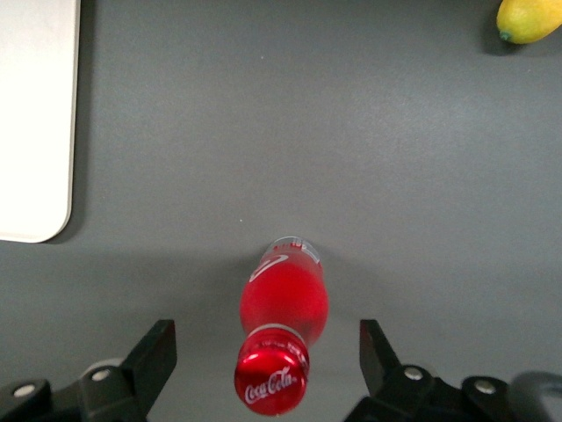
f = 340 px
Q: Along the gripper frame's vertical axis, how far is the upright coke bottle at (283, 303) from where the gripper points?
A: Target offset 0.5 centimetres up.
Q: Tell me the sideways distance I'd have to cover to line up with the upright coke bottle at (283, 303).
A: Close to 0.9 centimetres to the right.
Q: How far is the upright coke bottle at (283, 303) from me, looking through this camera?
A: 16.9 centimetres, roughly.
